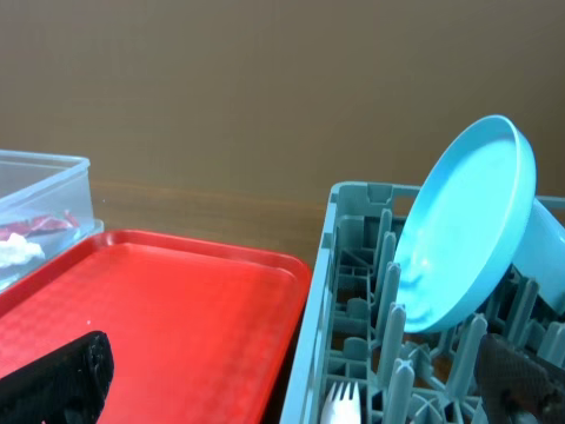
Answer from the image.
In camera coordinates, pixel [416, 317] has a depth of 30.4 centimetres.
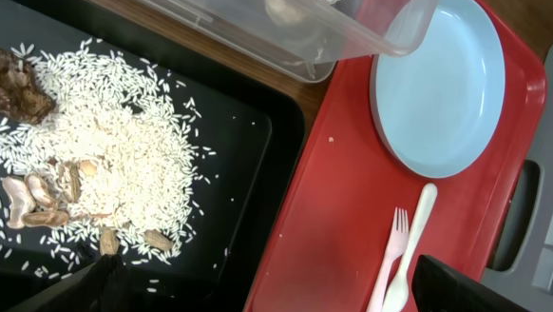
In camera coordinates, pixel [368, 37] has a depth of 16.6 centimetres.
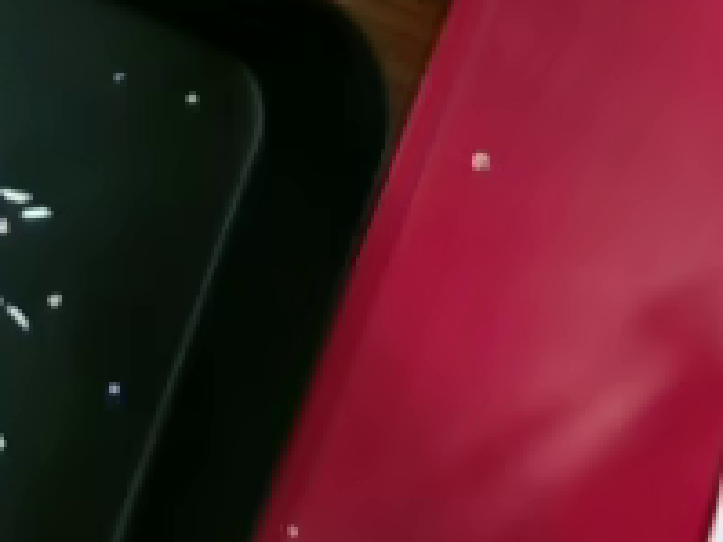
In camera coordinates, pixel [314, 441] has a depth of 27.6 centimetres.
